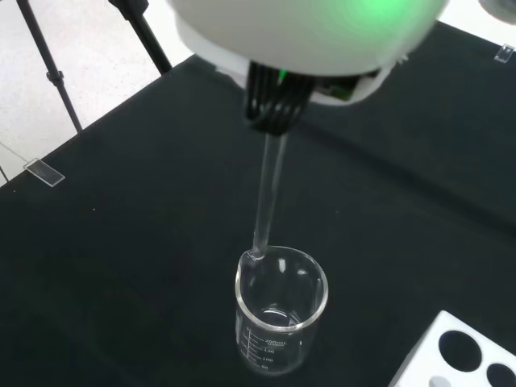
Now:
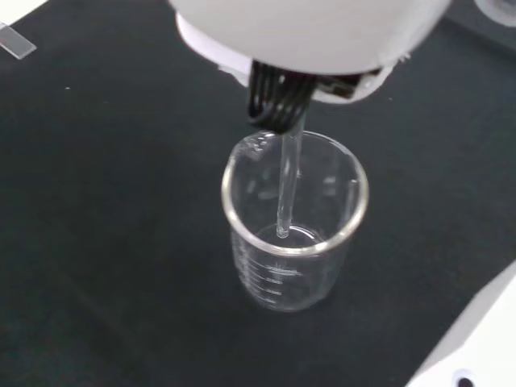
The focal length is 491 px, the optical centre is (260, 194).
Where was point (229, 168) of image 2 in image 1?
[238, 274]
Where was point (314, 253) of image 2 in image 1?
[295, 330]
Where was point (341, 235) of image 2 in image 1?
[312, 318]
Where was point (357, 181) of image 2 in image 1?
[321, 279]
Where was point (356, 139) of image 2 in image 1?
[315, 243]
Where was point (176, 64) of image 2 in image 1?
[178, 188]
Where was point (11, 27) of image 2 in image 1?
[44, 160]
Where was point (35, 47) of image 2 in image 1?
[63, 177]
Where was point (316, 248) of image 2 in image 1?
[296, 327]
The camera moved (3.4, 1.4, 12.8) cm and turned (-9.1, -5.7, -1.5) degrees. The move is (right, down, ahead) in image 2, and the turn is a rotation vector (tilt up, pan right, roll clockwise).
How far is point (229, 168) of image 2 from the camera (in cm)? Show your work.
Match in image 1: (238, 274)
Lens distortion: small
Corrected for the turn = (238, 274) rotated by (9.1, 5.7, 1.5) degrees = (286, 195)
Shift in x = 286 − 229 = 57 px
Pixels from centre = 286 − 260 = 26 px
Depth = (focal length × move right − pixels from centre × move ahead) / shift = (491 × 3.4 − 26 × 12.8) / 57 = (1669.4 − 332.8) / 57 = 1336.6 / 57 = 23.4 cm
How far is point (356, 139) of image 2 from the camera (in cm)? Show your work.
Match in image 1: (315, 243)
Lens distortion: small
Corrected for the turn = (315, 243) rotated by (9.1, 5.7, 1.5) degrees = (365, 167)
Shift in y = 167 − 139 = 28 px
Pixels from centre = 167 − 194 = -27 px
Depth = (focal length × move down − pixels from centre × move ahead) / shift = (491 × 1.4 − (-27) × 12.8) / 28 = (687.4 − (-345.6)) / 28 = 1033 / 28 = 36.9 cm
